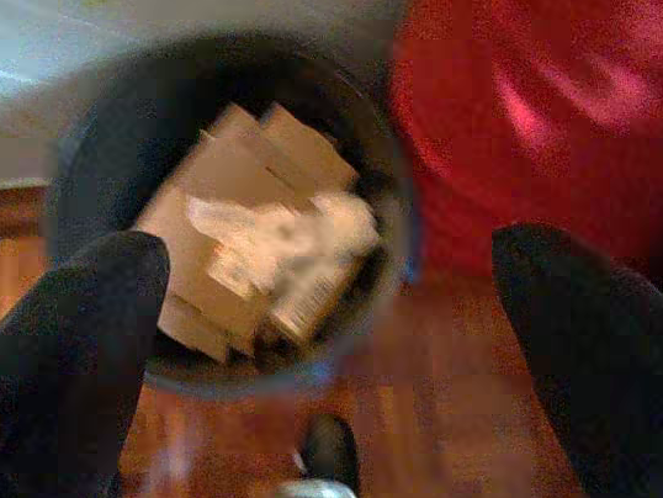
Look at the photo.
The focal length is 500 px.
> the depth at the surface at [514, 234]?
9.5 cm.
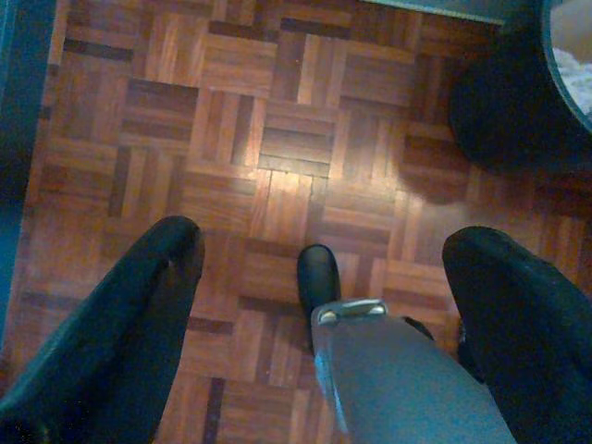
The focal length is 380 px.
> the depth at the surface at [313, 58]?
64.8 cm.
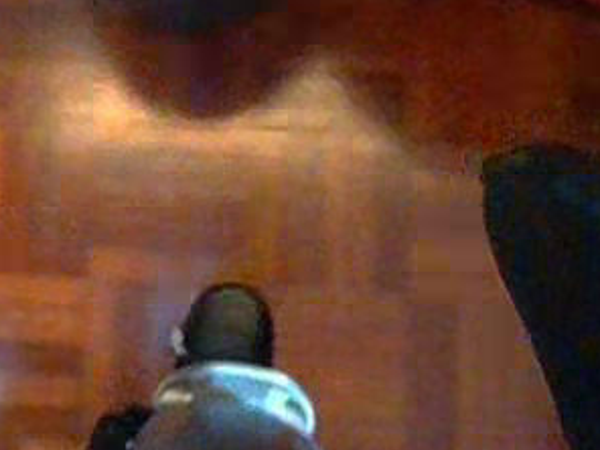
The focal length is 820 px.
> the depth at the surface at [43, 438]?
64.5 cm.
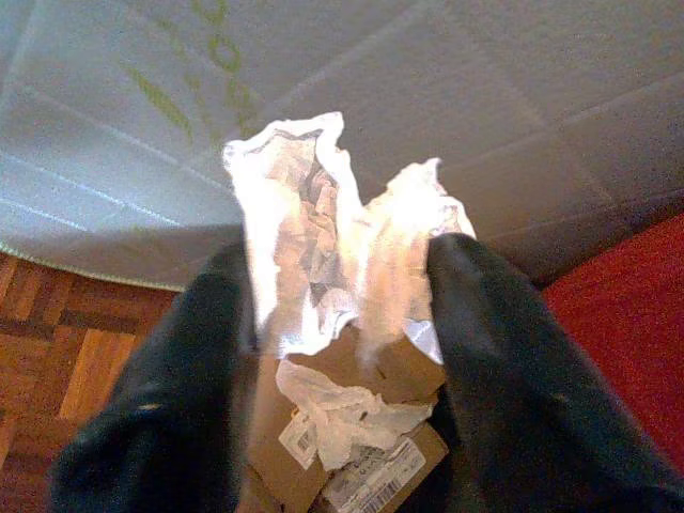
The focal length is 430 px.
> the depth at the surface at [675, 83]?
18.5 cm.
